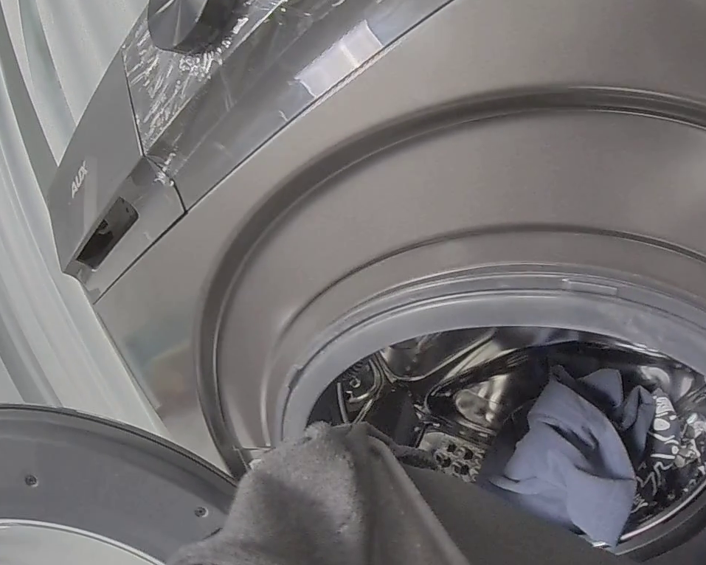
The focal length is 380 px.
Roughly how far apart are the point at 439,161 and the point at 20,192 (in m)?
1.781

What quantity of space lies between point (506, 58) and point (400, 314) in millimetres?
114

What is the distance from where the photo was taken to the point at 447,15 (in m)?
0.110

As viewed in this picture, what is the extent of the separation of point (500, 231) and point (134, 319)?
286 millimetres

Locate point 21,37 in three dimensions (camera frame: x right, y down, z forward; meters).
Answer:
(-1.249, -0.880, 0.945)

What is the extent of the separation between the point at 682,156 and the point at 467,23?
0.088 meters

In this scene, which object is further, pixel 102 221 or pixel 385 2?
pixel 102 221

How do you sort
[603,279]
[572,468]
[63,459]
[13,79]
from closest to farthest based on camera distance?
[603,279] → [63,459] → [572,468] → [13,79]

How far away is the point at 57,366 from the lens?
1547mm

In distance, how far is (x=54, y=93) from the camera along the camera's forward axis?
987 mm

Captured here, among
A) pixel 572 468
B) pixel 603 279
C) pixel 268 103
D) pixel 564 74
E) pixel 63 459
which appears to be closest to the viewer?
pixel 564 74

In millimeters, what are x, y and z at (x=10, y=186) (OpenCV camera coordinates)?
(-1447, -363, 1229)

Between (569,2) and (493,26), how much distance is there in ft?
0.088

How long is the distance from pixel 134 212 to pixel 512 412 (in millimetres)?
528

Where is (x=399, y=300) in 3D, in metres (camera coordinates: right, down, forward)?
(0.021, 0.008, 0.174)

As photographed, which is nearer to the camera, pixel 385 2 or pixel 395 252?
pixel 385 2

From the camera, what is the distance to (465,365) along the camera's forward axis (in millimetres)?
523

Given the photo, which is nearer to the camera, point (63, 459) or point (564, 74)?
point (564, 74)

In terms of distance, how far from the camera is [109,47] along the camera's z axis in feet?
2.761

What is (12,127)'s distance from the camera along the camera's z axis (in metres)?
1.088

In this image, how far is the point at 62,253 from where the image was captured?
0.302 metres

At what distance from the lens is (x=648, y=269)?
0.411 ft

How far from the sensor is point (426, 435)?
1.906 ft
